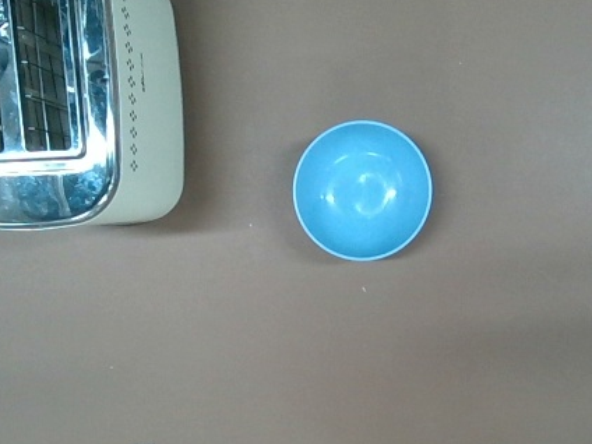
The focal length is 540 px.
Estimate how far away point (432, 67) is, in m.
0.562
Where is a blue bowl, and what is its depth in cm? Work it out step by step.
Position in the image: (362, 190)
Opposite edges: (363, 120), (363, 260)
Span in the image = 260 - 120 = 140 px
Physical span ≈ 13.9 cm
Depth = focal length * physical span / span in the image = 540 * 13.9 / 140 = 53.6 cm
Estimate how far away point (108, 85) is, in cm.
40.5
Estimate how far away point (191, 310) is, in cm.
59.7
